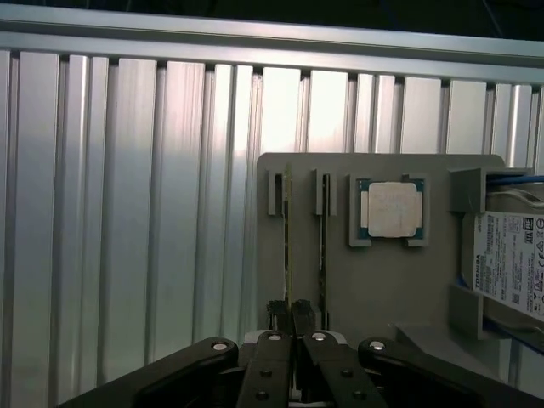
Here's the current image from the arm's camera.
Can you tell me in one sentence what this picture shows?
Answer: A black gripper points toward a grey fixture holding a processor-like chip, two thin upright boards and a labelled drive, all on a ribbed metal surface.
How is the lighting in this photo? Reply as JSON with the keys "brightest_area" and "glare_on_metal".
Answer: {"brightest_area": "ribbed metal near the top centre", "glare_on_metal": true}
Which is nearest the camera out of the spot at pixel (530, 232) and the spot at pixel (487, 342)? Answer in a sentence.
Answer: The spot at pixel (530, 232) sits closer.
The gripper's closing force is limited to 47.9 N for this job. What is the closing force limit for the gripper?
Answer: 47.9 N
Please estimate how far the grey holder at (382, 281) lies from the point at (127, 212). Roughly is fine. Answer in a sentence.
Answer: My estimate is 218 millimetres.
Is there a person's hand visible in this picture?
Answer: No, there is no person's hand in view.
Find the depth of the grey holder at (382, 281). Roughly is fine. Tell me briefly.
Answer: Looks like 275 millimetres.
